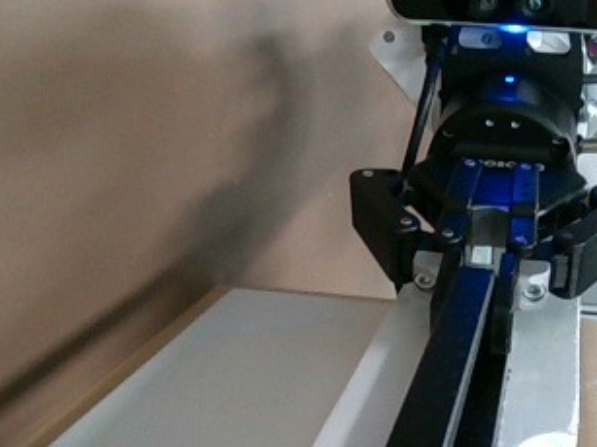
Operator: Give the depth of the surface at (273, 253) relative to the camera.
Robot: About 52.0 cm.
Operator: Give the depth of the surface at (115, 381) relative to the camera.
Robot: About 34.3 cm.
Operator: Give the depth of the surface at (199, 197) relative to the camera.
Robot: About 41.4 cm.
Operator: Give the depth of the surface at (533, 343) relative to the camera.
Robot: About 26.6 cm.
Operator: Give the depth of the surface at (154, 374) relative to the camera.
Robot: About 34.4 cm.
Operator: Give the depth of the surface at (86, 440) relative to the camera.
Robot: About 29.5 cm.
